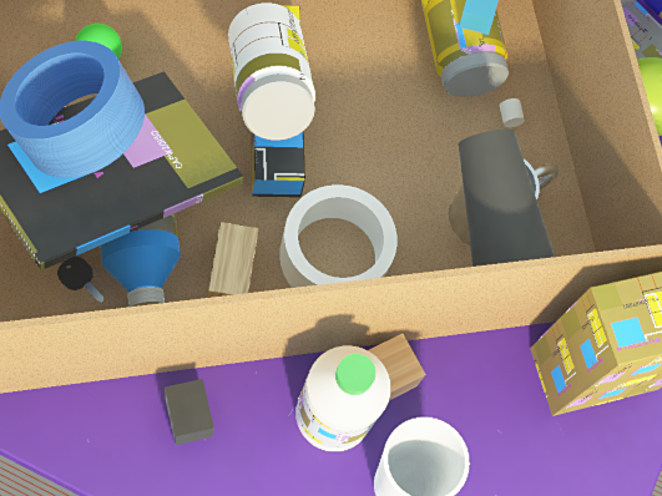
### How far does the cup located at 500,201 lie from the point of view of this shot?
0.974 m

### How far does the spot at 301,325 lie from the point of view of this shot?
0.965 m

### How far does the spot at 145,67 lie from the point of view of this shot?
1.127 m

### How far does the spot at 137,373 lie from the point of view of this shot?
1.016 m

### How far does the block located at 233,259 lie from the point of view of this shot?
1.028 m

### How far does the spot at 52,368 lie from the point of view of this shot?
0.960 m

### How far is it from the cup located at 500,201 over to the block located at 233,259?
0.235 m

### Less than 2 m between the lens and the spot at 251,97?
yes

